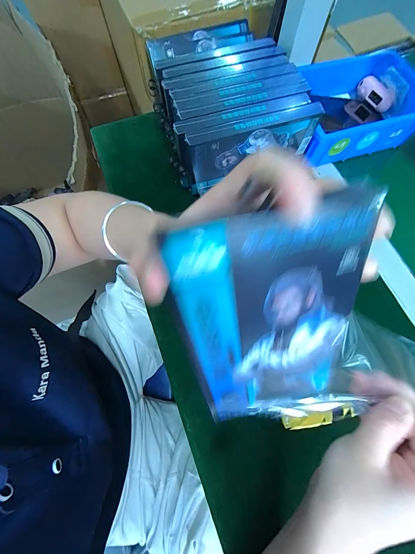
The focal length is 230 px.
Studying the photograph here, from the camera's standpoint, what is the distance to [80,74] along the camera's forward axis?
81.0 cm

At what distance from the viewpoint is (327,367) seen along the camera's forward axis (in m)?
0.153

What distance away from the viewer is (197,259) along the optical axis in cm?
9.5

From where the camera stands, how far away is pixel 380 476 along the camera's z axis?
5.65 inches

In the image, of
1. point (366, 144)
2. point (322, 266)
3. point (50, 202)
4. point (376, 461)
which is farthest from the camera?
point (366, 144)

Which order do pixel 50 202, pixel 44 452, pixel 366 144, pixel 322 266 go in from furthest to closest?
pixel 366 144
pixel 50 202
pixel 44 452
pixel 322 266

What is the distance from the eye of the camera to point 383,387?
17.3cm

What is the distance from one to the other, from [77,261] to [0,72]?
111.2 cm

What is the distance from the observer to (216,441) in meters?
0.238

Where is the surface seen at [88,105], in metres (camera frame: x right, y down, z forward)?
(-0.461, -0.664, 0.885)

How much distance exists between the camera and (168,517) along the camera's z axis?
1.245 ft

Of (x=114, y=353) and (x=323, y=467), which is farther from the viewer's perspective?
(x=114, y=353)

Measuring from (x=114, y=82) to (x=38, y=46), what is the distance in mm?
234

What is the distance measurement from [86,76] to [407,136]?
1.000 m

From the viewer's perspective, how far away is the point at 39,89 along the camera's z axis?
87.6 centimetres

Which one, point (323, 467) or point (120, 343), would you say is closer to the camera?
point (323, 467)

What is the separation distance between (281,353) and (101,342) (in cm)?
42.1

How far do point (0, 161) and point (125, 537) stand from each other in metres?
1.411

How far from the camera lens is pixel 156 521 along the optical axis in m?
0.383

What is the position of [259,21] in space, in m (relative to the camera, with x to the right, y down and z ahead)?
(0.090, -0.440, 0.394)

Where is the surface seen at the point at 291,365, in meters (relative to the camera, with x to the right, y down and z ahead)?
(0.055, 0.058, 0.151)

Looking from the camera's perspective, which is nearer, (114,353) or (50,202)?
(50,202)

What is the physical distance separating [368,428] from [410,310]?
21.3cm
